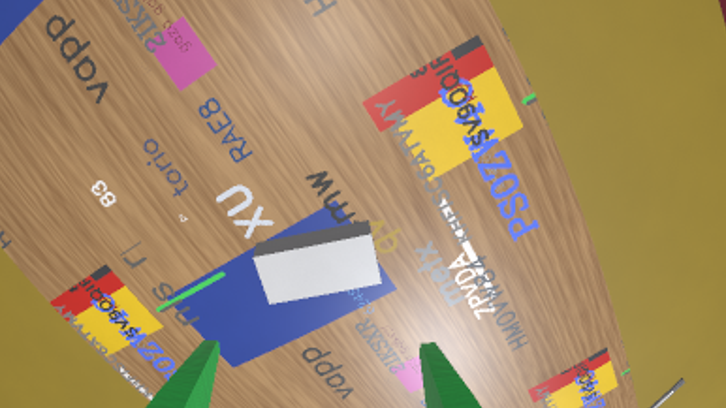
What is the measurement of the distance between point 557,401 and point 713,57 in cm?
21.1

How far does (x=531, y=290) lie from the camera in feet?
0.755

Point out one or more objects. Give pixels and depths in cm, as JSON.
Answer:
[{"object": "block", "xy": [316, 262], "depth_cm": 20.0}]

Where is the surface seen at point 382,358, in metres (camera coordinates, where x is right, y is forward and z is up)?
(0.011, 0.241, -0.078)

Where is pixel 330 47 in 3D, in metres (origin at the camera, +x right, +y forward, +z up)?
(-0.012, 0.176, 0.058)

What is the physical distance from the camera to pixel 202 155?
190mm

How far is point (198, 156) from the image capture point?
0.622ft

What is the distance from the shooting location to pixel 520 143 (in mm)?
197

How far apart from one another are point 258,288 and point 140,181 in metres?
0.072

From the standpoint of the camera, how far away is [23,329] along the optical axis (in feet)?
0.733

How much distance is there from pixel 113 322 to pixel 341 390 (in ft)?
0.407

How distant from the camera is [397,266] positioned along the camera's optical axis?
0.715 ft

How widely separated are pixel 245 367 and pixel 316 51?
0.526 feet

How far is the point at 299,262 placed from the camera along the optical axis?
199mm

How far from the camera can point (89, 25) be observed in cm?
16.3
